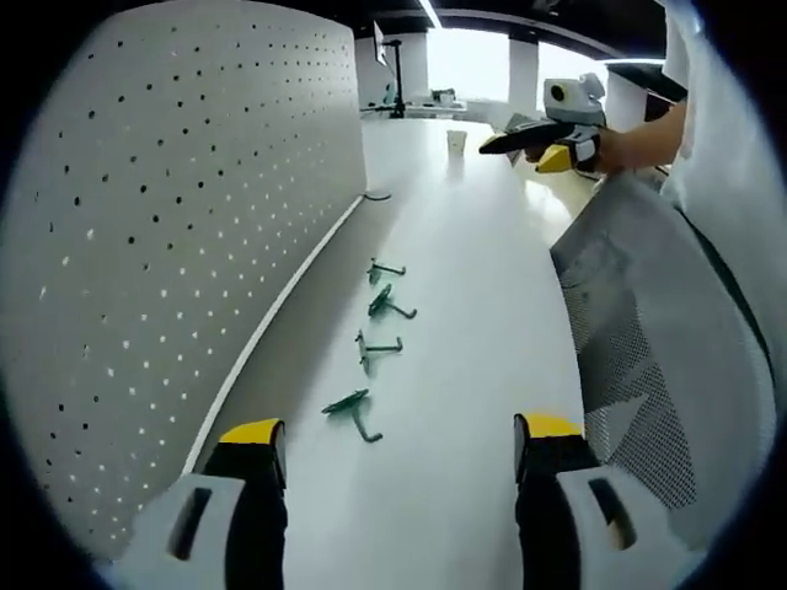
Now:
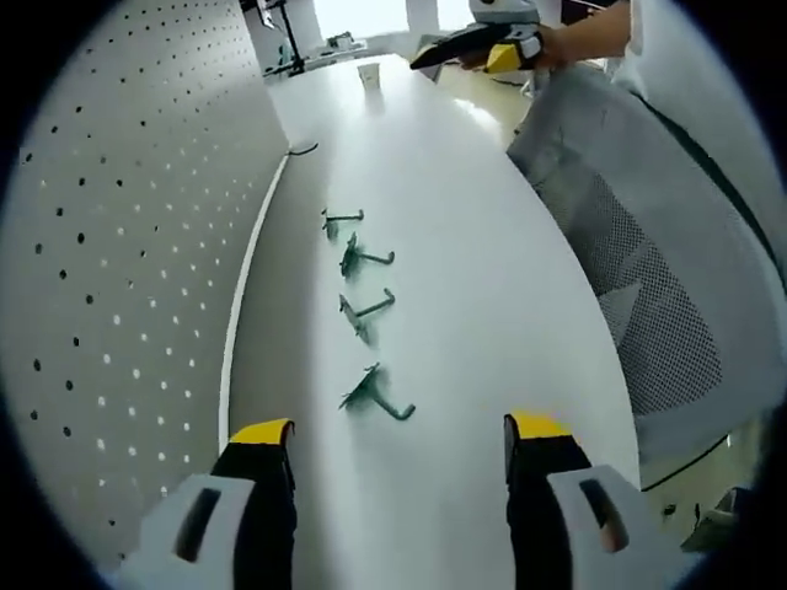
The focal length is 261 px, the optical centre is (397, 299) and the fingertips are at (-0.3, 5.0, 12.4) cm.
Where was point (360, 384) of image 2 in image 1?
[346, 400]
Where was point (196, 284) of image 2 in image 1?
[238, 290]
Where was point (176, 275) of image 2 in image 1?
[224, 278]
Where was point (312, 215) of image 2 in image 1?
[364, 258]
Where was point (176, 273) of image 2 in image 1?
[224, 276]
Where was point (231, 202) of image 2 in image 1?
[300, 221]
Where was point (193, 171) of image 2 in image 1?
[271, 180]
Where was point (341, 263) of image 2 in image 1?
[370, 305]
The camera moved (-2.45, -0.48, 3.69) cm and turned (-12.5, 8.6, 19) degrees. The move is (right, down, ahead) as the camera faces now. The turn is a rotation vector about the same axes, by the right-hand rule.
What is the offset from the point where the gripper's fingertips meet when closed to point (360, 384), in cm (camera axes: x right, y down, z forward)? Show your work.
Same point in image 1: (346, 400)
Lens distortion: too large to triangulate
Depth ≈ 18.4 cm
Right of the camera ≈ -2.8 cm
Down from the camera ≈ 6.3 cm
Offset = (right, down, depth) − fingertips = (-2.8, 6.3, 18.4) − (-0.3, 5.0, 12.4) = (-2.5, 1.3, 6.0) cm
Between the fingers? no
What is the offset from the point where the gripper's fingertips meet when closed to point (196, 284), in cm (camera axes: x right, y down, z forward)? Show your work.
Same point in image 1: (238, 290)
Lens distortion: too large to triangulate
Depth ≈ 17.5 cm
Right of the camera ≈ -17.4 cm
Down from the camera ≈ -1.3 cm
Offset = (right, down, depth) − fingertips = (-17.4, -1.3, 17.5) − (-0.3, 5.0, 12.4) = (-17.1, -6.3, 5.1) cm
Between the fingers? no
